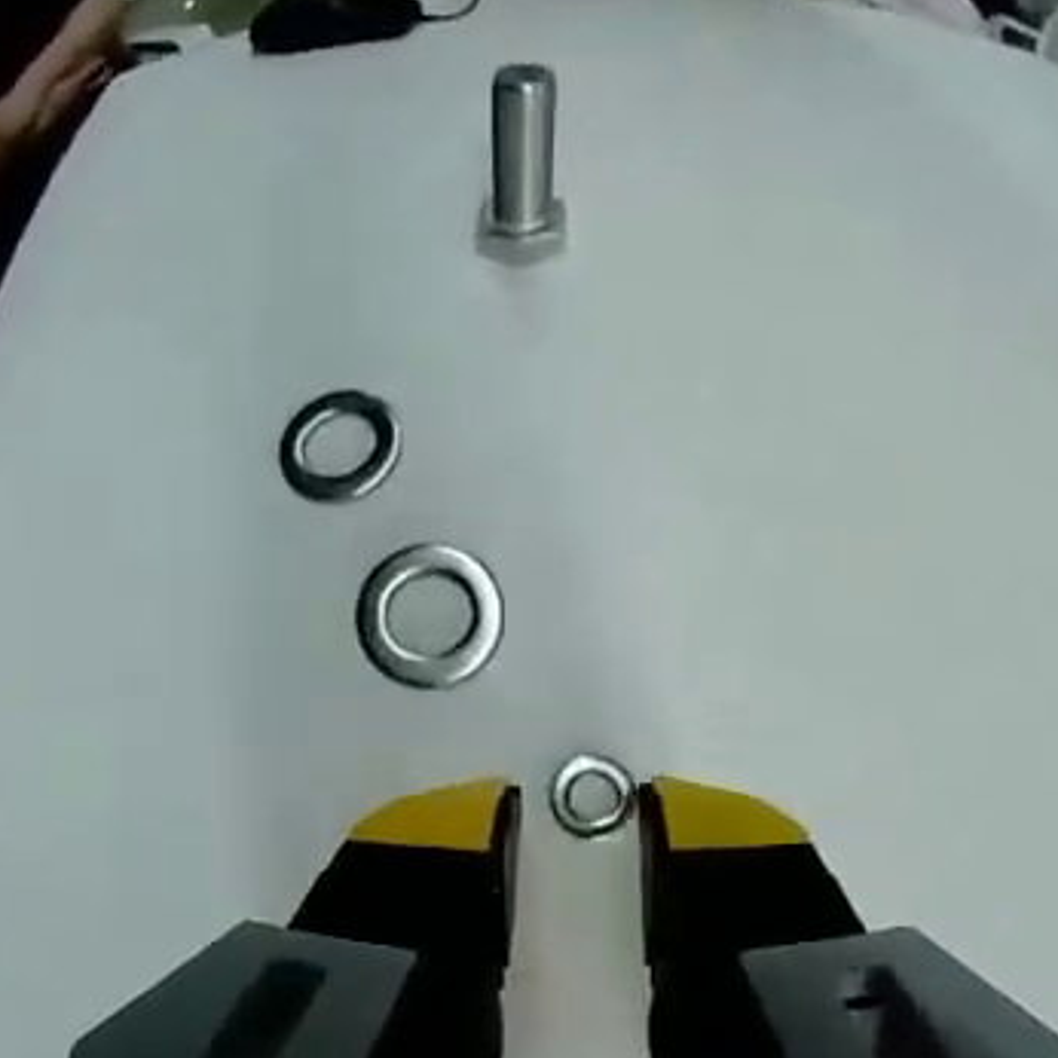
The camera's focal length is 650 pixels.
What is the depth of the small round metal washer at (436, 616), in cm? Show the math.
Real size ≈ 3.6 cm
Edges: (359, 616), (503, 616)
Size in pixels = 503 - 359 = 144 px
Depth = focal length · real size / size in pixels = 650 · 3.6 / 144 = 16.2 cm
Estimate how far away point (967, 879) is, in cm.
12.4
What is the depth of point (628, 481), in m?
0.18
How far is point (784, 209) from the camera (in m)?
0.24
